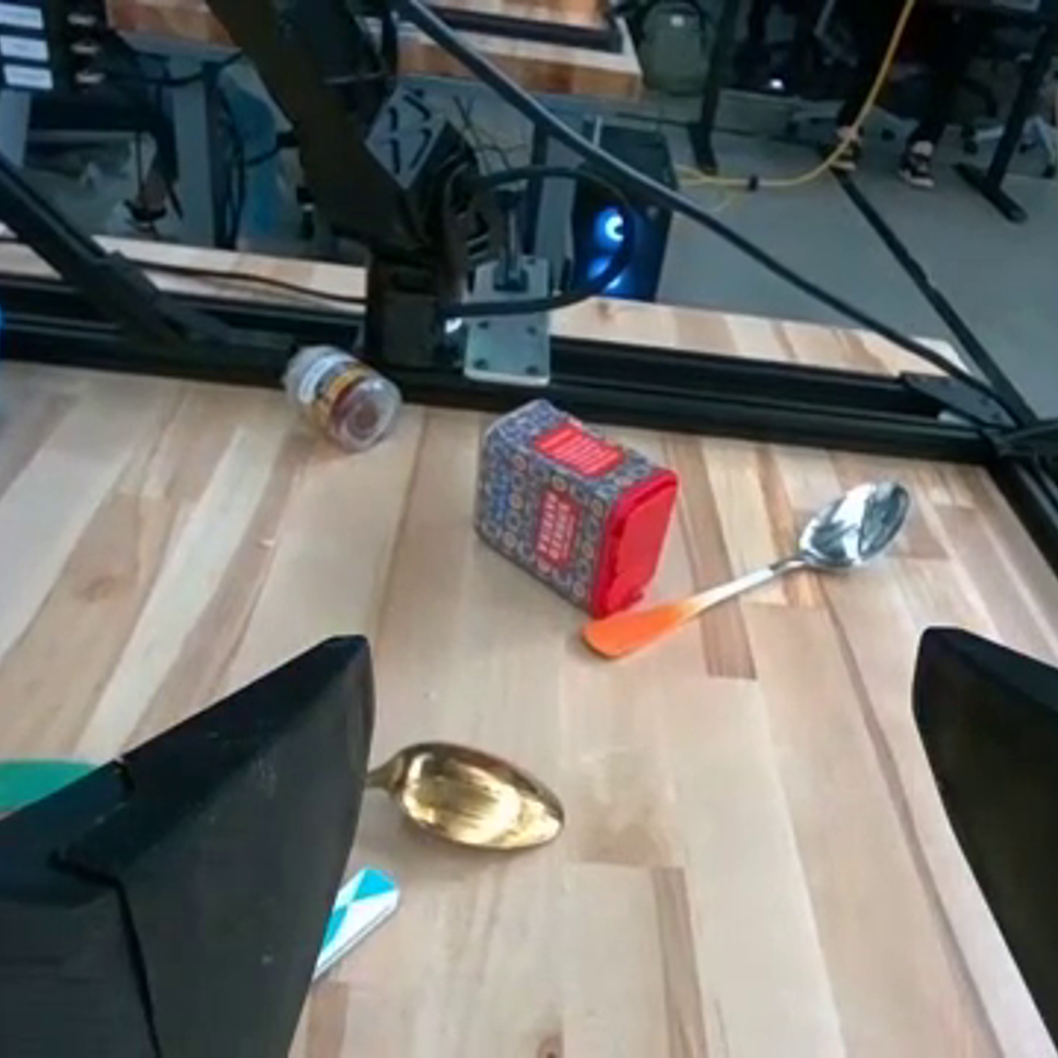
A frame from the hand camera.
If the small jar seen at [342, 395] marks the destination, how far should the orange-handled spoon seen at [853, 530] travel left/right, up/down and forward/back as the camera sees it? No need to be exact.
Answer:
0.26 m to the left / 0.07 m up / 0.02 m forward
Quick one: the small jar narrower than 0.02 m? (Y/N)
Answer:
N
